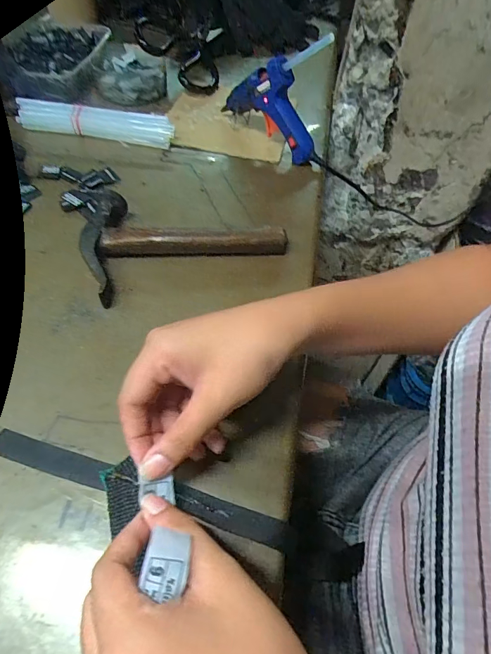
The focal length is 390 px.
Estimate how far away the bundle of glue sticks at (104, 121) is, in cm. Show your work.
Endpoints: (18, 113), (174, 134)
Real span ≈ 19.0 cm
Apparent span = √((174 - 18)² + (134 - 113)²) = 157 px
Depth = focal length × real span / apparent span = 390 × 19.0 / 157 = 47.2 cm
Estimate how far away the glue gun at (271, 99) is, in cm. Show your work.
Endpoints: (310, 45), (309, 163)
Real span ≈ 13.3 cm
Apparent span = √((310 - 309)² + (163 - 45)²) = 118 px
Depth = focal length × real span / apparent span = 390 × 13.3 / 118 = 44.0 cm
